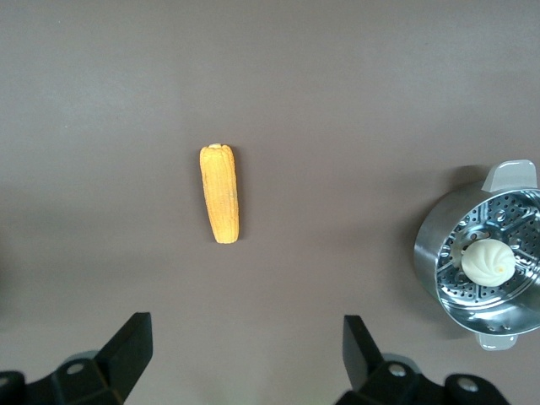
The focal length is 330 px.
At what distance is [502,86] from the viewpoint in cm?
49.7

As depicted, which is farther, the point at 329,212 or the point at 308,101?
the point at 329,212

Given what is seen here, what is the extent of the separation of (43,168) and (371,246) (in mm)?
553

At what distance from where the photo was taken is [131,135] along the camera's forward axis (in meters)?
0.51

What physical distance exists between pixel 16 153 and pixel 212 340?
451mm

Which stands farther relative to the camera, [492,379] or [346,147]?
[492,379]

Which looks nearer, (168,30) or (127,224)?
(168,30)

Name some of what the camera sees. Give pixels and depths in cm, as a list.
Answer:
- corn [219,205]: 49.3 cm

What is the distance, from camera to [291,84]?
0.49m

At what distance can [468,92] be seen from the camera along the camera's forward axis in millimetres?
498

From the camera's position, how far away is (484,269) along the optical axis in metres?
0.53

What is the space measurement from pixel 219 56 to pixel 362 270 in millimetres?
418

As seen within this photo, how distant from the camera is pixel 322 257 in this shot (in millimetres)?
562

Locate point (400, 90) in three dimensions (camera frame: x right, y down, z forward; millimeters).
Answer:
(196, -173, 496)

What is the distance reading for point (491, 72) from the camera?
1.614 ft

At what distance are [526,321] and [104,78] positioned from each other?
77.2 cm

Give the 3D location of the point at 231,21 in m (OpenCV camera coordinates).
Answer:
(-0.059, -0.264, 0.469)

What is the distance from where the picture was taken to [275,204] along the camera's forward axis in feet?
1.76
